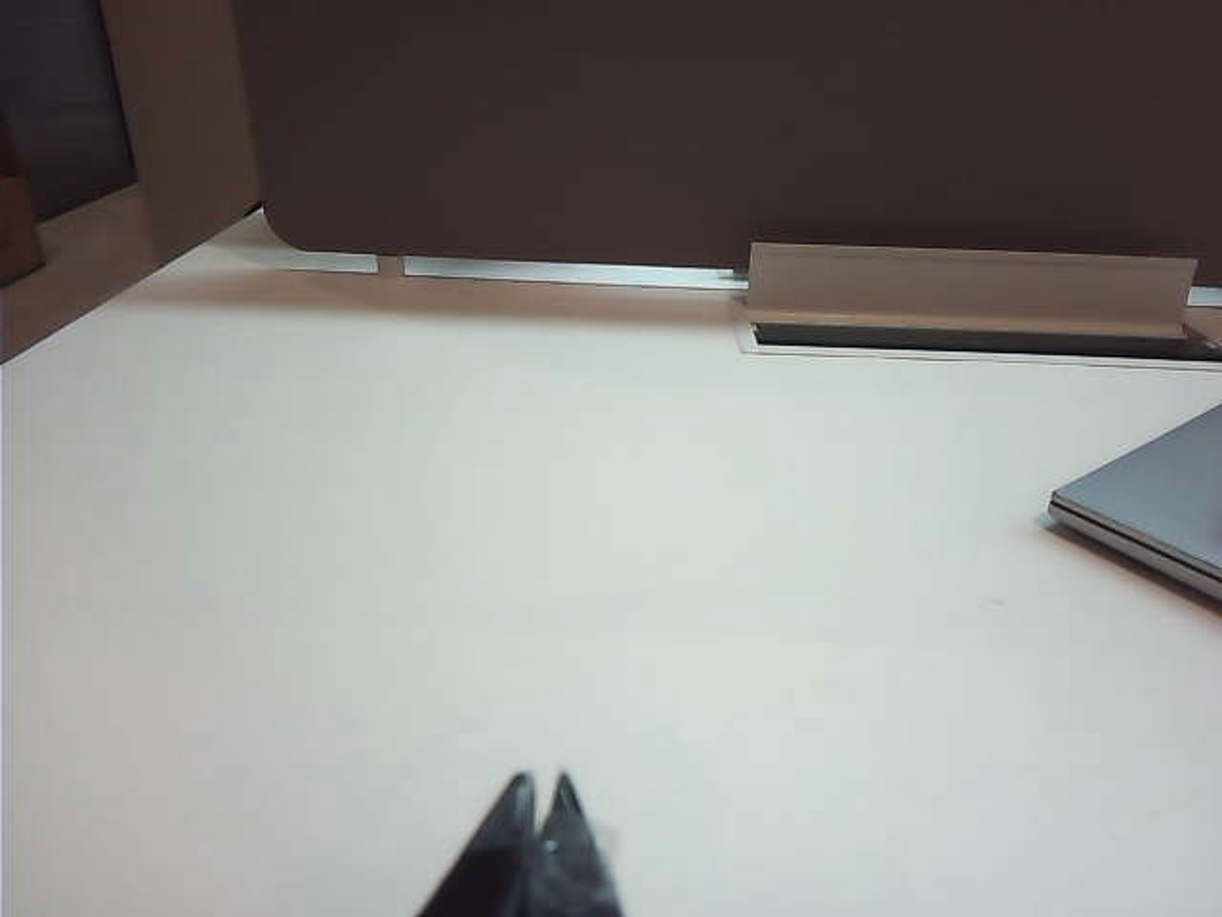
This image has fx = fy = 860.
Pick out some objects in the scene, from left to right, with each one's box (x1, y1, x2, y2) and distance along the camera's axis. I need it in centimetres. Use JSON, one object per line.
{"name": "dark desk divider panel", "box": [235, 0, 1222, 283], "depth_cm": 70.6}
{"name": "gray laptop", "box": [1048, 405, 1222, 598], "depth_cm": 42.9}

